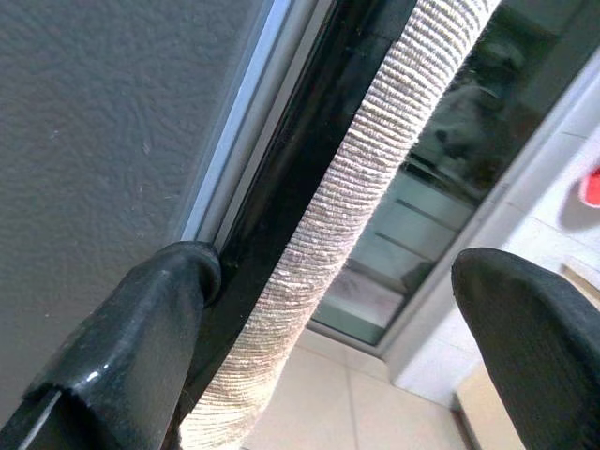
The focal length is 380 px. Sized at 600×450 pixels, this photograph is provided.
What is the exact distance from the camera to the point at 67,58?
8.1 cm

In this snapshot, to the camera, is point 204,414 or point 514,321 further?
point 204,414

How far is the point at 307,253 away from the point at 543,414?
2.26 inches

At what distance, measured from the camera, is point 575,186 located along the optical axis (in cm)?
96.7

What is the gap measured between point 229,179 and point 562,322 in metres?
0.072

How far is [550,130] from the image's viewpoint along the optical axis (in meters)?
0.996

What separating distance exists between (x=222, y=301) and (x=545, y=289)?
7.1 centimetres

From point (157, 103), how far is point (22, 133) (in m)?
0.034

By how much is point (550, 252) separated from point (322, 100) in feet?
3.741

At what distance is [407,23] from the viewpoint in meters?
0.078

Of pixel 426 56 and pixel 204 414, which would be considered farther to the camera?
pixel 204 414

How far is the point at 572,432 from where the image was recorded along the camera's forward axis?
63 millimetres

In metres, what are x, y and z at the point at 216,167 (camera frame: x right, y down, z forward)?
(-0.022, -0.015, 0.092)

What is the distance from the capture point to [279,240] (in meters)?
0.095

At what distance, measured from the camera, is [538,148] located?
1.007m

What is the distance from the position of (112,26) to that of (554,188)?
111.4 centimetres

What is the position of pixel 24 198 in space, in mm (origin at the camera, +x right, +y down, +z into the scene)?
(-72, -8, 96)

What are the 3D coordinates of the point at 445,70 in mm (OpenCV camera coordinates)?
(30, -34, 84)

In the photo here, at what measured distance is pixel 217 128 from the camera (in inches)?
3.57

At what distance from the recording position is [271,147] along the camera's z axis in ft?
0.284

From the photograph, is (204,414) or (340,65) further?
(204,414)
